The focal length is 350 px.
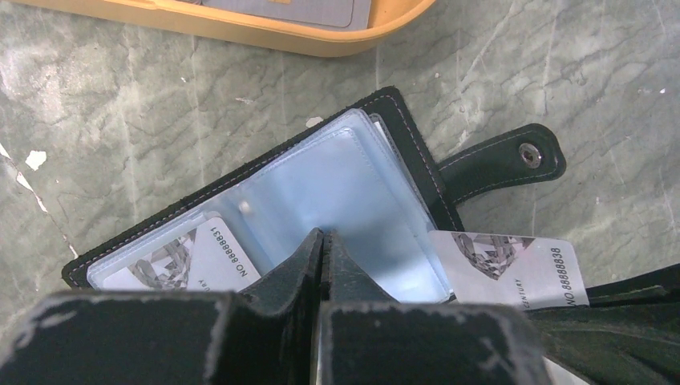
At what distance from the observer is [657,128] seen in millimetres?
162

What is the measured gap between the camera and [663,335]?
8.9cm

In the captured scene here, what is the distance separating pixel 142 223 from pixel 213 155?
0.135ft

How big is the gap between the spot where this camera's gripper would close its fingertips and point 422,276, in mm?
49

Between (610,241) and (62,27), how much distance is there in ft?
0.851

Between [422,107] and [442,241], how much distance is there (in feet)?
0.188

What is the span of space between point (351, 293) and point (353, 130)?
0.075 metres

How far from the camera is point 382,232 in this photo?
5.89 inches

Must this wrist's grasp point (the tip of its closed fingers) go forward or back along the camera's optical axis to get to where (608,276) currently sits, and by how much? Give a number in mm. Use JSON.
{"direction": "forward", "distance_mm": 29}

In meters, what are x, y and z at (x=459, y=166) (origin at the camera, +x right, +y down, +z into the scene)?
(0.052, -0.012, 0.149)

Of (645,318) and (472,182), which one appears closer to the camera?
(645,318)

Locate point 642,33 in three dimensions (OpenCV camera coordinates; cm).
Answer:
(13.3, -7.1, 15.0)

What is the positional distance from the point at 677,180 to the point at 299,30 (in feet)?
0.639

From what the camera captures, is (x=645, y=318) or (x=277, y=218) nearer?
(x=645, y=318)

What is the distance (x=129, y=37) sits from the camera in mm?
130

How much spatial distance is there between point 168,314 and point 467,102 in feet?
0.480

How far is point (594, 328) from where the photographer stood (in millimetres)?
104

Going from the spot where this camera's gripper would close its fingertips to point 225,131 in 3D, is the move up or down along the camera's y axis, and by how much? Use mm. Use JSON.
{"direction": "up", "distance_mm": 43}

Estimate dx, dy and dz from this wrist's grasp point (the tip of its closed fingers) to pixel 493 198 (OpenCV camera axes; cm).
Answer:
(7.8, -1.6, 1.2)

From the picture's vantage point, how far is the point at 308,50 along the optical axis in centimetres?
12.5

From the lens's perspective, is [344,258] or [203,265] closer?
[344,258]

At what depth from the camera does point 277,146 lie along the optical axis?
145 mm

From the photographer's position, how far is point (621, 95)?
156 millimetres

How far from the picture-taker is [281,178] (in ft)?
0.465

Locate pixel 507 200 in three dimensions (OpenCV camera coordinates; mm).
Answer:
(79, 3, 162)
